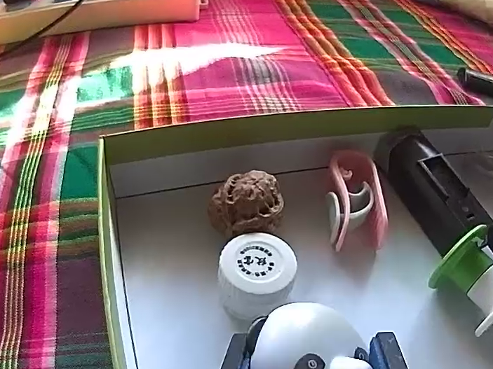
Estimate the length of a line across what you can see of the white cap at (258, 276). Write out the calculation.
Real size ≈ 2.6 cm
Opposite edges: (217, 276), (295, 276)
Size in pixels = 295 − 217 = 78 px
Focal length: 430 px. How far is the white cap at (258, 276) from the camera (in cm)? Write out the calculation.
Depth = focal length × real size / size in pixels = 430 × 2.6 / 78 = 14.3 cm
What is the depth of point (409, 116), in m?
0.204
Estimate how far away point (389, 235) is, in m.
0.190
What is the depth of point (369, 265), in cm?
17.8
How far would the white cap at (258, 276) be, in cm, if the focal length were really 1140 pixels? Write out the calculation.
Depth = focal length × real size / size in pixels = 1140 × 2.6 / 78 = 38.0 cm
